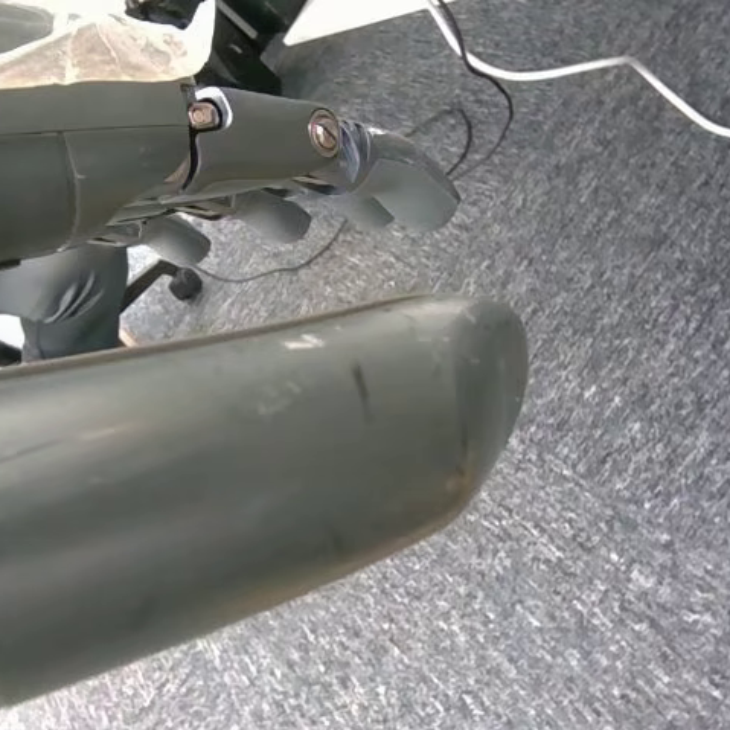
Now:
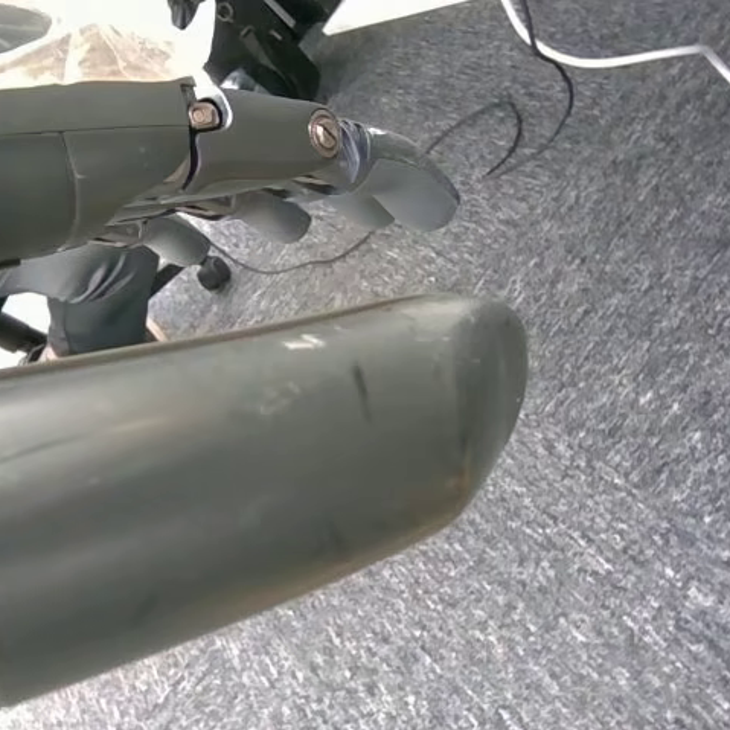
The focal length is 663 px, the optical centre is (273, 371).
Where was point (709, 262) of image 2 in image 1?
[644, 261]
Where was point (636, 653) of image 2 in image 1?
[585, 634]
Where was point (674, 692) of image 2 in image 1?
[620, 670]
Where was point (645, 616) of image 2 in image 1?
[593, 599]
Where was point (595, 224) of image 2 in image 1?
[541, 226]
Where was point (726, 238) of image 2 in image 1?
[659, 237]
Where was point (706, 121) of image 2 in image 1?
[639, 125]
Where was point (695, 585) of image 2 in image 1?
[637, 568]
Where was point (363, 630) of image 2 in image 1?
[335, 625]
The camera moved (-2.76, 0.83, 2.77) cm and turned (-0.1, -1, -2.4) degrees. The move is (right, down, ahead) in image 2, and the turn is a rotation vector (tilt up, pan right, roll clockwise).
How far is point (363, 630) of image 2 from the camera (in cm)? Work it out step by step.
In image 1: (335, 625)
Lens distortion: small
Without the rotation = (335, 625) rotated by (0.1, 1, 2.4) degrees = (336, 627)
Disparity in x = 336 - 363 = -27 px
Pixels from centre = 336 - 273 = 63 px
Depth = (focal length * move right - pixels from centre * move ahead) / disparity = (663 * (-2.76) - 63 * 2.77) / (-27) = (-1829.88 - 174.51) / (-27) = -2004.39 / (-27) = 74.2 cm
